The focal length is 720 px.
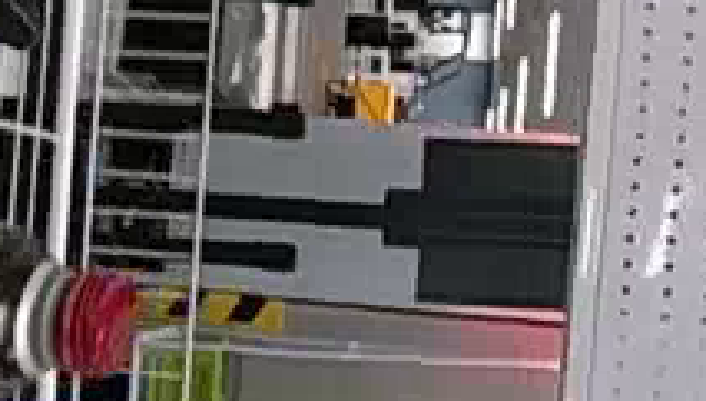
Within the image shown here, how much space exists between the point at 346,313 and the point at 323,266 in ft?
0.51

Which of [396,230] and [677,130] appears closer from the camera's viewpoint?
[677,130]

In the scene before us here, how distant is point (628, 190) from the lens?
1.474ft

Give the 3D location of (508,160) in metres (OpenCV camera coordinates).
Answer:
(0.303, -0.076, 1.420)

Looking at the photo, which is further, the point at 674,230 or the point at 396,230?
the point at 396,230

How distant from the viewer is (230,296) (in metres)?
2.04

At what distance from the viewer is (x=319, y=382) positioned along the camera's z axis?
2.06 metres

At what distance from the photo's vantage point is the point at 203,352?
1790 mm

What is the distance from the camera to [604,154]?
45.0 cm

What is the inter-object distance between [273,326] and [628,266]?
1707 millimetres

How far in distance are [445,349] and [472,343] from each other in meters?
0.08

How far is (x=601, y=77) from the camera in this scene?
452mm

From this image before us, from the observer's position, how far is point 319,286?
212.9 centimetres

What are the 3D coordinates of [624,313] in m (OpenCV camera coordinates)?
(0.169, 0.071, 0.450)

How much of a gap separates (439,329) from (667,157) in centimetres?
166.6

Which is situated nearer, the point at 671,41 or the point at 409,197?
the point at 671,41

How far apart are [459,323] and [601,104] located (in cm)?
167.1

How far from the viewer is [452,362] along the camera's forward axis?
73.44 inches

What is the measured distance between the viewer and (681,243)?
447 millimetres

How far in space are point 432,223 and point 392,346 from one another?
81.7 centimetres

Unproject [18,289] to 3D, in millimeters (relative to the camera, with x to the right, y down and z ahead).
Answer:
(-114, 31, 239)
